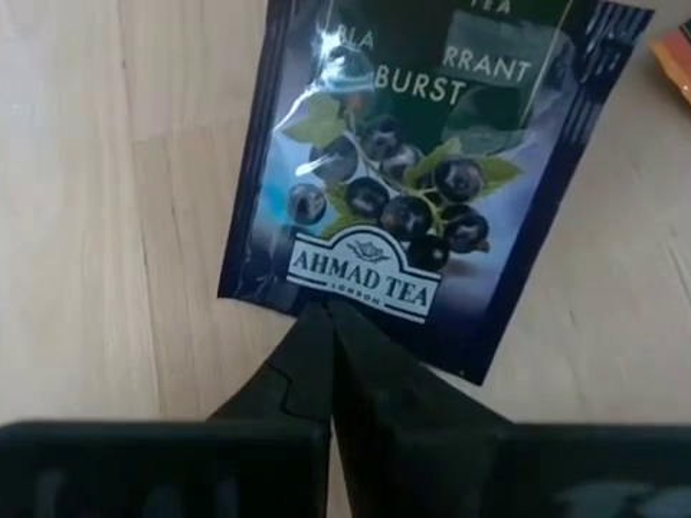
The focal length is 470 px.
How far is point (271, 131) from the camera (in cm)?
9.6
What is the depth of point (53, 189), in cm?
12.1
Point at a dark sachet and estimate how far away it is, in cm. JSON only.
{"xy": [425, 108], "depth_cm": 8.7}
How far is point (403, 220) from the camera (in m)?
0.093
